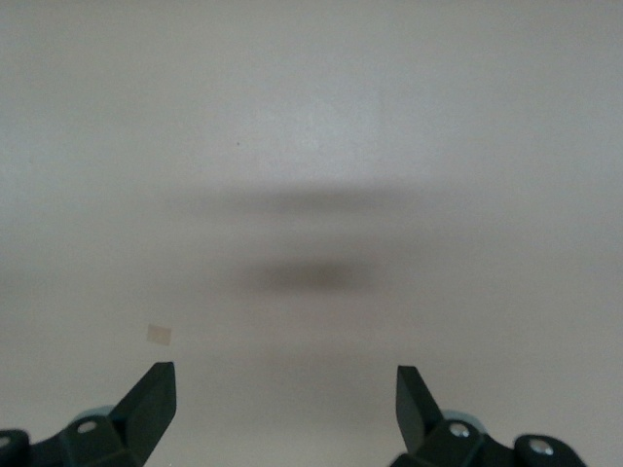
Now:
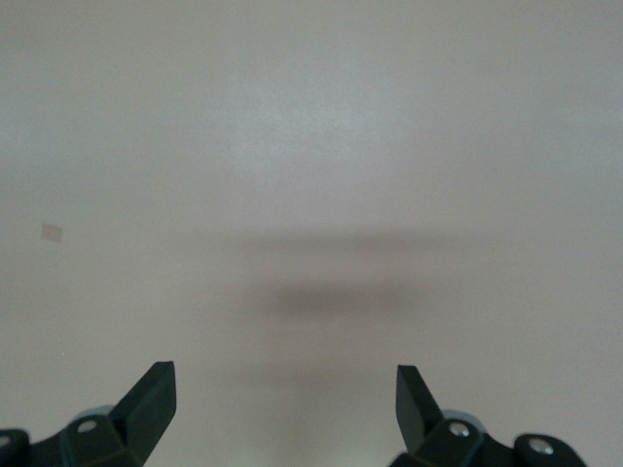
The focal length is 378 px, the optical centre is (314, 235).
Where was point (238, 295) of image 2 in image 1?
[378, 401]
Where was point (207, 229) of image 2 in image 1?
[346, 329]
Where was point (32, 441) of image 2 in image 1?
on the gripper
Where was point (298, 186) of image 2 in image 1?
[456, 279]
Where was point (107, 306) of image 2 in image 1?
[224, 415]
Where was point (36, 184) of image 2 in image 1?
[142, 280]
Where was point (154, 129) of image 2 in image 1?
[284, 216]
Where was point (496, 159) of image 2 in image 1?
out of view
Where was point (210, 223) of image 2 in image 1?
[349, 322]
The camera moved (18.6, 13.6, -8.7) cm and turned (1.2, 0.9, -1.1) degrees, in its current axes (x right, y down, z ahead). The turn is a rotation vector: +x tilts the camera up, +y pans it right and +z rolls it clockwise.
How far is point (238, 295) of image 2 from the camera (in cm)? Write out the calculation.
Same point in image 1: (378, 401)
Lens distortion: small
Without the rotation = (378, 401) rotated by (-1.2, -0.9, 1.1) degrees = (369, 411)
Disparity in x = 369 - 238 = 131 px
Pixels from centre = 369 - 314 = 55 px
Depth = (focal length · move right - pixels from centre · move ahead) / disparity = (378 · 18.6 - 55 · (-8.7)) / 131 = (7030.8 - (-478.5)) / 131 = 7509.3 / 131 = 57.3 cm
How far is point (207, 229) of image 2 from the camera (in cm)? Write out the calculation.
Same point in image 1: (346, 329)
Lens distortion: small
Without the rotation = (346, 329) rotated by (-1.2, -0.9, 1.1) degrees = (338, 338)
Disparity in x = 338 - 207 = 131 px
Pixels from centre = 338 - 314 = 24 px
Depth = (focal length · move right - pixels from centre · move ahead) / disparity = (378 · 18.6 - 24 · (-8.7)) / 131 = (7030.8 - (-208.8)) / 131 = 7239.6 / 131 = 55.3 cm
